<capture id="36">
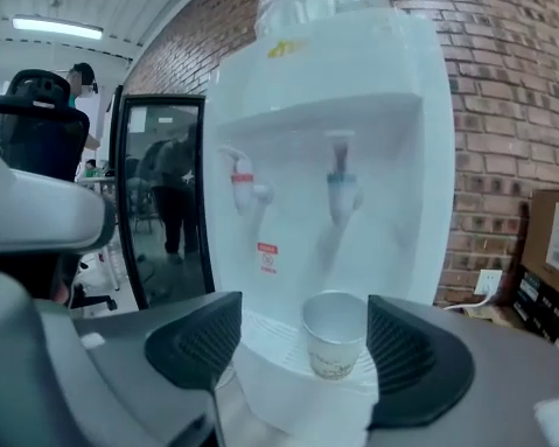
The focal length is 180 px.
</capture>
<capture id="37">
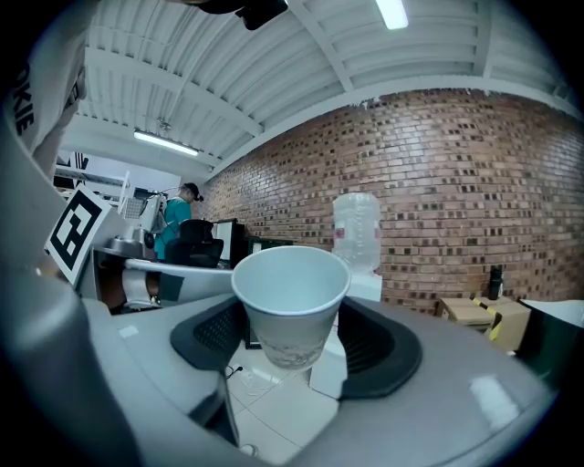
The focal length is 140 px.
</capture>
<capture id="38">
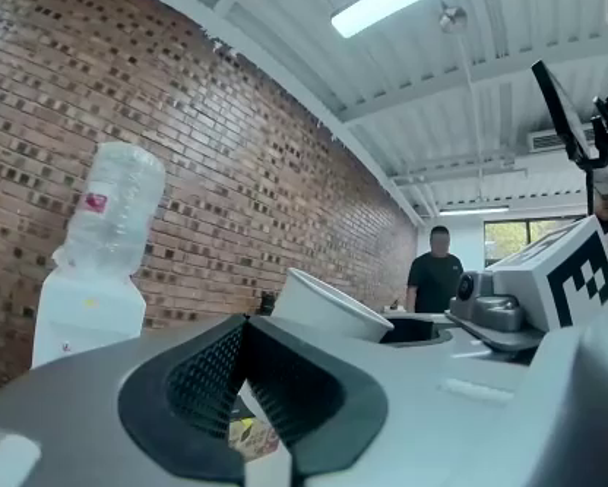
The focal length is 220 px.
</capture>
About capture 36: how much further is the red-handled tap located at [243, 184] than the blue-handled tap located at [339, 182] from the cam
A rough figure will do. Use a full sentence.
The front-to-back separation from the blue-handled tap located at [339, 182] back to the red-handled tap located at [243, 184] is 51 mm.
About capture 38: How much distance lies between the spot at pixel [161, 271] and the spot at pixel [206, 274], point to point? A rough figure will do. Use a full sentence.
The vector from the spot at pixel [161, 271] to the spot at pixel [206, 274] has a length of 248 mm.
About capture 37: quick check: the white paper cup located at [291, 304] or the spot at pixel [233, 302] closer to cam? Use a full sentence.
Measured from the camera, the closer of the white paper cup located at [291, 304] and the spot at pixel [233, 302] is the spot at pixel [233, 302].
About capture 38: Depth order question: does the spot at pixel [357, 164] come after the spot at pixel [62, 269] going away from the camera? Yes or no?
Yes
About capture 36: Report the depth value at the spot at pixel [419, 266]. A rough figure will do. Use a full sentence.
The z-distance from the camera to the spot at pixel [419, 266] is 122 mm.
